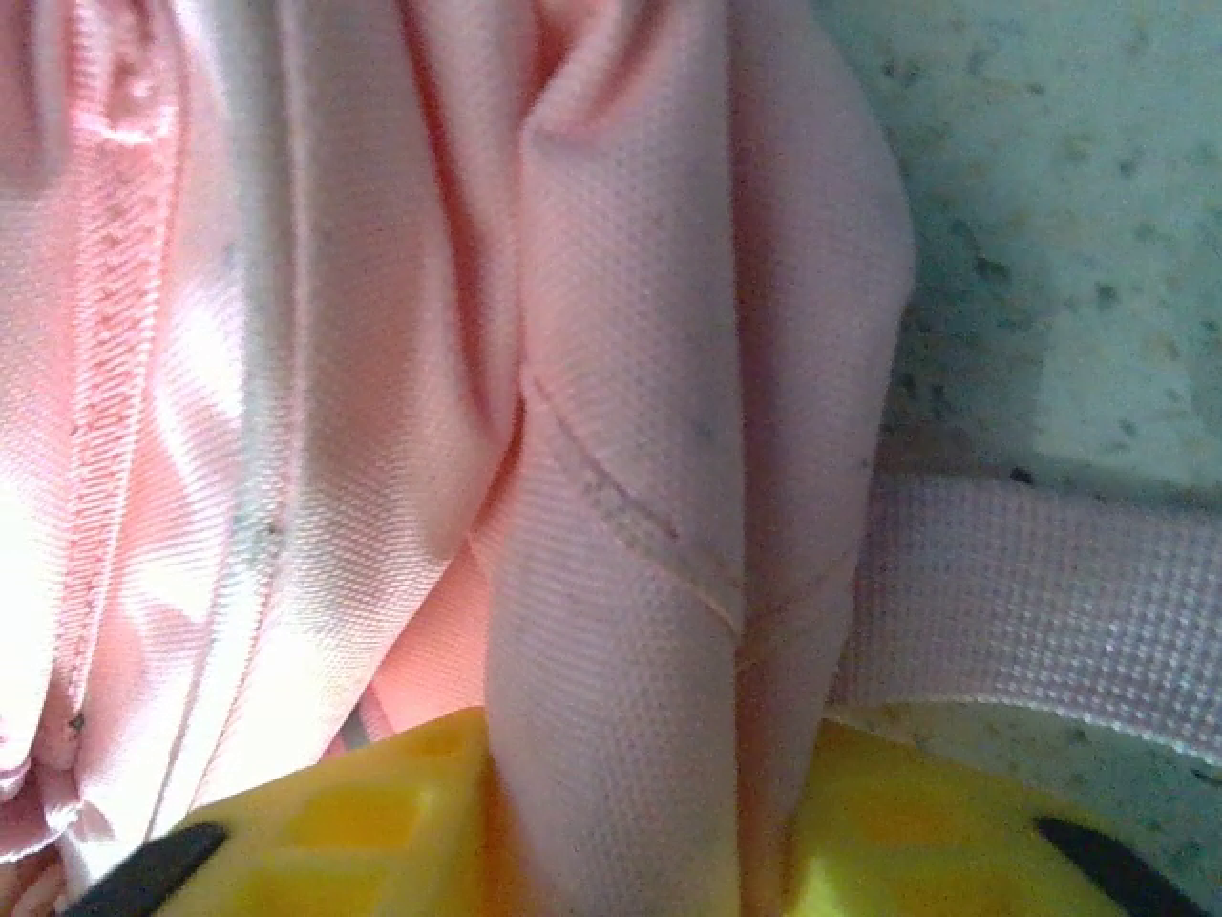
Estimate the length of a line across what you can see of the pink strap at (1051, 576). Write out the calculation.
Real size ~ 2.2 cm
Edge pixels: (1030, 706), (1064, 497)
Size in pixels = sqrt((1064 - 1030)**2 + (706 - 497)**2) = 212 px
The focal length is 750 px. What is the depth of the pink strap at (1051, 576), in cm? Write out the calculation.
Distance = focal length * real size / size in pixels = 750 * 2.2 / 212 = 7.8 cm
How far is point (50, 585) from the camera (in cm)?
9.3
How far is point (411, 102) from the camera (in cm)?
6.7
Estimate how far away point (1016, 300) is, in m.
0.077
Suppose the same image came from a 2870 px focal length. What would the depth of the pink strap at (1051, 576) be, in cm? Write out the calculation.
Distance = focal length * real size / size in pixels = 2870 * 2.2 / 212 = 29.8 cm
